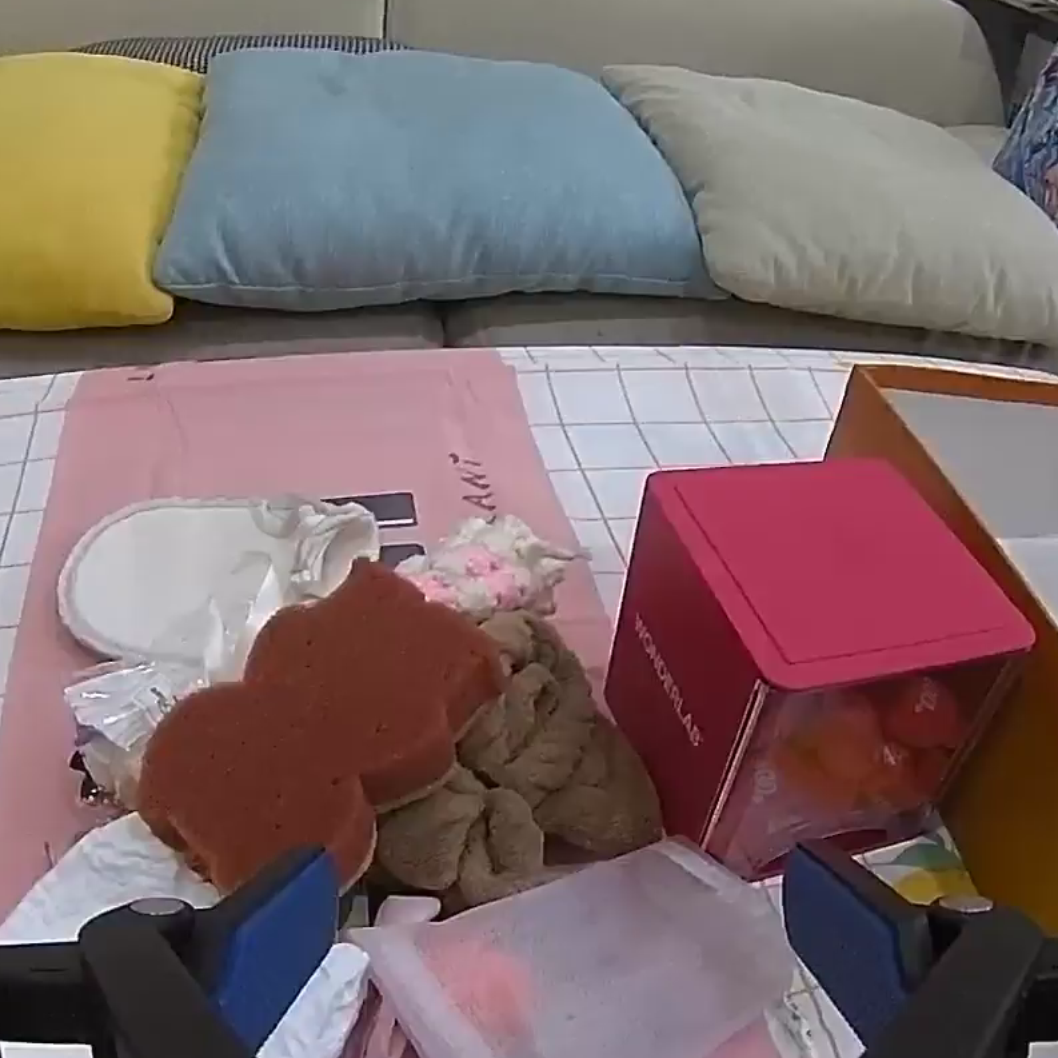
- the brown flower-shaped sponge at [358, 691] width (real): 7 centimeters.
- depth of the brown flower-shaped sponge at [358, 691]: 31 centimeters.
